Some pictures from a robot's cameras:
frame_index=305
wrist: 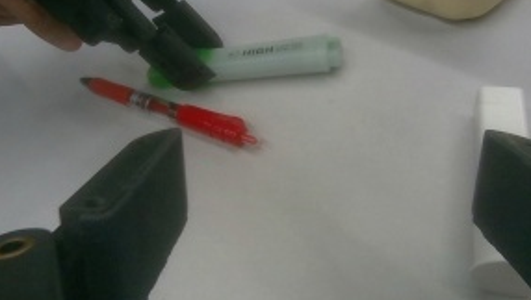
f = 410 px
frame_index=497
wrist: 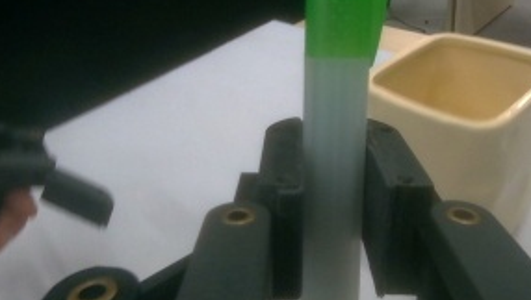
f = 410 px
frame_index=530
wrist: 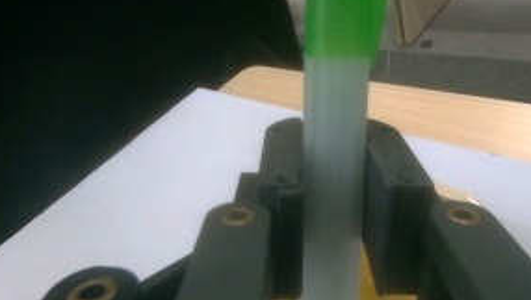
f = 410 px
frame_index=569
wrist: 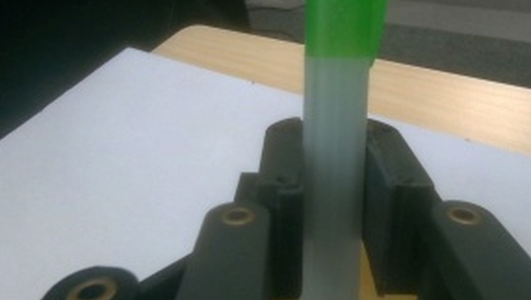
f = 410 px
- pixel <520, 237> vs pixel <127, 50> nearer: Pixel <520, 237>.
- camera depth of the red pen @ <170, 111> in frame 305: 234 mm.
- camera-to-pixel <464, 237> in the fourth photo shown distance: 63 mm.
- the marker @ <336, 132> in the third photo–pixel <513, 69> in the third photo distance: 1611 mm.
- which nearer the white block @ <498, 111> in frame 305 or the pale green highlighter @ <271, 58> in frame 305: The white block.
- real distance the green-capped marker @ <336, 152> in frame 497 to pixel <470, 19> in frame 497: 1901 mm.
